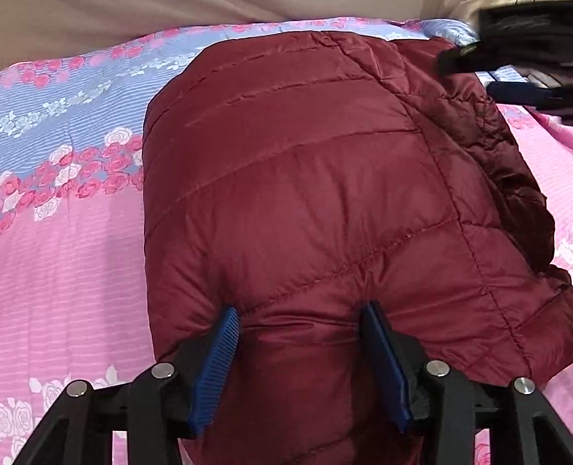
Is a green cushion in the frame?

Nope.

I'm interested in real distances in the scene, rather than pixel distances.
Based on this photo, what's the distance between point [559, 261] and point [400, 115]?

My estimate is 22.3 cm.

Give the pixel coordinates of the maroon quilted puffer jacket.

[326, 206]

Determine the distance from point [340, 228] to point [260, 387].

My estimate is 7.7 cm.

